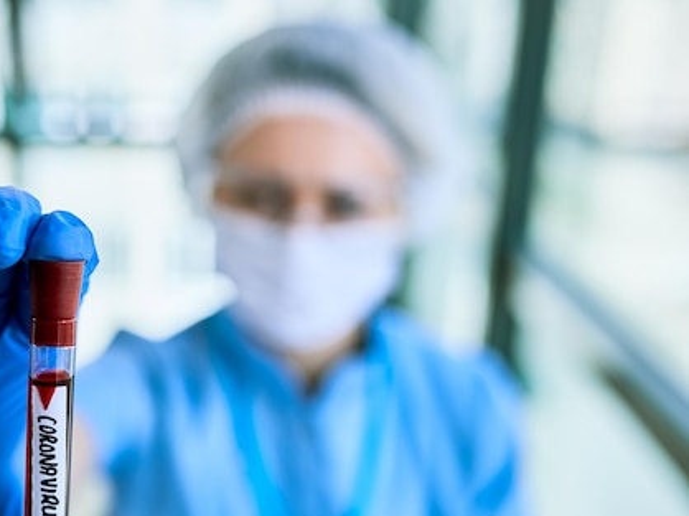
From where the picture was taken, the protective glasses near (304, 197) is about 93.0 cm away.
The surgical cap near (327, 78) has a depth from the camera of 95.3 cm.
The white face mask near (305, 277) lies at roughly 92.9 cm from the camera.
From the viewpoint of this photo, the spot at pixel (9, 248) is 53.0 cm away.
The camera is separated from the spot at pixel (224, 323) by 99.5 cm.
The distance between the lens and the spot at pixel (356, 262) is 95.3 cm.
